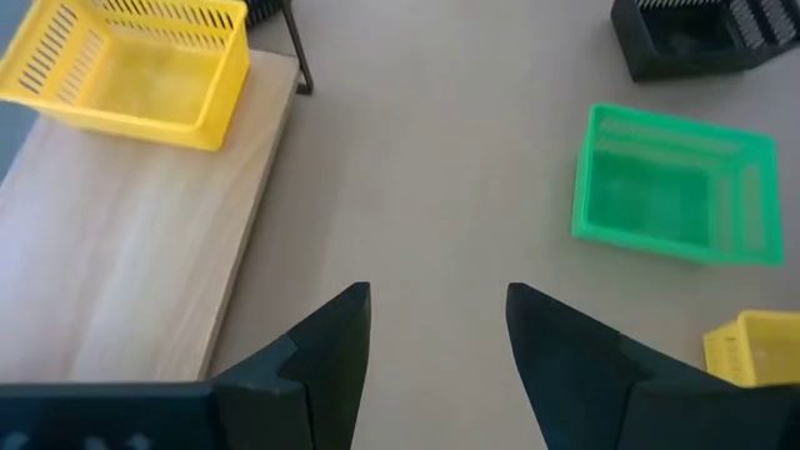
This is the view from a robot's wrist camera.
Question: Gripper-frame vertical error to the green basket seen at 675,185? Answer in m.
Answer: The gripper should go 0.034 m down.

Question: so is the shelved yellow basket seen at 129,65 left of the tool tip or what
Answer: Yes.

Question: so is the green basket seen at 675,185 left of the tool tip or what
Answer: No.

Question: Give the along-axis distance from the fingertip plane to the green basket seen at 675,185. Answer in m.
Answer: 0.268 m in the pointing direction.

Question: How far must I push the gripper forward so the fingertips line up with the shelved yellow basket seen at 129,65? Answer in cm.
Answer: About 27.0 cm.

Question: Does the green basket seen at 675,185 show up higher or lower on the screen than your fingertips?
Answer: The green basket seen at 675,185 is higher in the picture.

